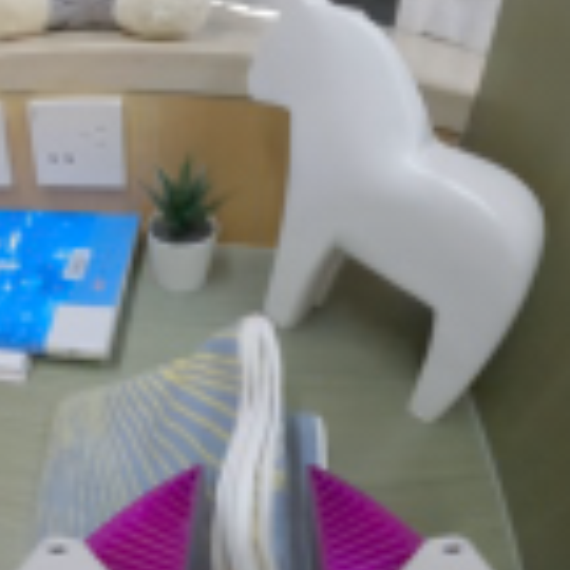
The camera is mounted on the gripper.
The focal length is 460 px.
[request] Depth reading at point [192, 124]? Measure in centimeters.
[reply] Approximately 37.5 cm
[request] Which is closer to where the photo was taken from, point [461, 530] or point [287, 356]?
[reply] Point [461, 530]
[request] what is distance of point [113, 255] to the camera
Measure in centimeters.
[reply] Approximately 38.2 cm
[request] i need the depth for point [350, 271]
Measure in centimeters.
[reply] Approximately 46.6 cm
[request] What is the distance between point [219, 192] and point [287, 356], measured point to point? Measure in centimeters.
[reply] Approximately 16.5 cm
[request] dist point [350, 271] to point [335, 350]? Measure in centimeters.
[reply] Approximately 11.1 cm
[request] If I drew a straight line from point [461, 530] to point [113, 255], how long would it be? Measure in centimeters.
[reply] Approximately 35.4 cm
